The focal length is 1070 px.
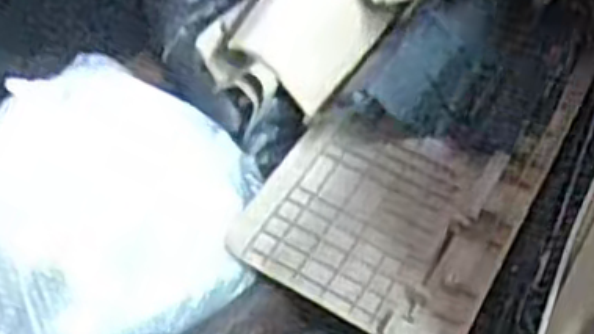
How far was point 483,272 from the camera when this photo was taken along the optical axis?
99.9 centimetres

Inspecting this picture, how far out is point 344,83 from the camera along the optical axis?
1124 mm

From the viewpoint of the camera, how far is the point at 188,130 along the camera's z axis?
1.034m

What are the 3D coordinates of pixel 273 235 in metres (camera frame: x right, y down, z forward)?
(-0.022, 0.064, 0.994)

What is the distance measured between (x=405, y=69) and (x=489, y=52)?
0.310 ft

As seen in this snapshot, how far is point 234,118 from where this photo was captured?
106.9 centimetres

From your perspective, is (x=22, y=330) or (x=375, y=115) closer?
(x=22, y=330)

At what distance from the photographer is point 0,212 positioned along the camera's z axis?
2.840ft

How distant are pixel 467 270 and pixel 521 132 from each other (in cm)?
18.5

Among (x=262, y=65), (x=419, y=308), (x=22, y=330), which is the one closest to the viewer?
(x=22, y=330)

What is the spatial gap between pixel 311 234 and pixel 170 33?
0.852ft

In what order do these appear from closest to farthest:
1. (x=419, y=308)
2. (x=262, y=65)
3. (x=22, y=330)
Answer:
1. (x=22, y=330)
2. (x=419, y=308)
3. (x=262, y=65)

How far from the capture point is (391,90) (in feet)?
3.649

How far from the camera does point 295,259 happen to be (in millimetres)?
987

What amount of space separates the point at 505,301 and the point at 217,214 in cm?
28.1

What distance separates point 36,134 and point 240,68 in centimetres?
21.4

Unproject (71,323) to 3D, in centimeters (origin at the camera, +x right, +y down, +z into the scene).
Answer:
(-18.1, 12.6, 86.8)

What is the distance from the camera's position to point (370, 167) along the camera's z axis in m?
1.075

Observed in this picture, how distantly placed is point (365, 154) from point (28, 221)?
0.360 m

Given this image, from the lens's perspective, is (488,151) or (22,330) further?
(488,151)

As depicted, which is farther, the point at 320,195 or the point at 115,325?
the point at 320,195

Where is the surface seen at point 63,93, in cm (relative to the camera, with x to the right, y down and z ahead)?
(-20.7, -6.5, 97.5)

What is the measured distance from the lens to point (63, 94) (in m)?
0.972
